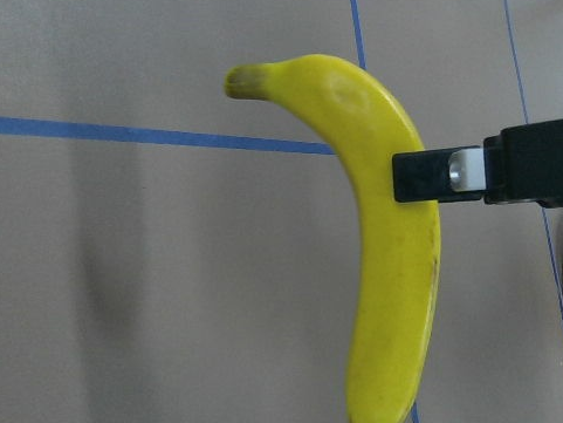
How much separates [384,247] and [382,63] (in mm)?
379

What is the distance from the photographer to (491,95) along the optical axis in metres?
0.755

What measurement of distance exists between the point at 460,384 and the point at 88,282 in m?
0.428

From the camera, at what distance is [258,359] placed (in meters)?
0.411

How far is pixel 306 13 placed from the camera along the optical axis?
0.513 meters

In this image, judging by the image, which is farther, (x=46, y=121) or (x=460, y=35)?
(x=460, y=35)

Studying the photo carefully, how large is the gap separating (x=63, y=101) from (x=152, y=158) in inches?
2.65

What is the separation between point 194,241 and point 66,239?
0.091m

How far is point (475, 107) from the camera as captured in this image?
719 millimetres

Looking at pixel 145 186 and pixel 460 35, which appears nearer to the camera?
pixel 145 186

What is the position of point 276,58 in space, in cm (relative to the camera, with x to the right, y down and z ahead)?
(-0.4, -13.5, 47.6)

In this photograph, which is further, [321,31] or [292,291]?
[321,31]

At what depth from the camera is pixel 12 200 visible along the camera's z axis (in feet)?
1.020

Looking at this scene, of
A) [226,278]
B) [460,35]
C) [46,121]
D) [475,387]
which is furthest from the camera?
[460,35]

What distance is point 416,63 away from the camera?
63.4 centimetres

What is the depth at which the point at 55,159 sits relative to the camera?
0.331m

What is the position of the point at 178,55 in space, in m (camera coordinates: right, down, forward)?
(-0.077, -0.116, 0.404)

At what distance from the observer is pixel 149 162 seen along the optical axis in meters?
0.375

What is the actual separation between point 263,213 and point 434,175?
0.726ft

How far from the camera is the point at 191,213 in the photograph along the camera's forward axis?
15.38 inches

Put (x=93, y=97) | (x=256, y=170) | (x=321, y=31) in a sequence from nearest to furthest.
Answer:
(x=93, y=97)
(x=256, y=170)
(x=321, y=31)

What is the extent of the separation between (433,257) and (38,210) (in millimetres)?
224

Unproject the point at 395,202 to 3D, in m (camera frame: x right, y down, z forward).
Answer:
(0.053, -0.004, 0.251)
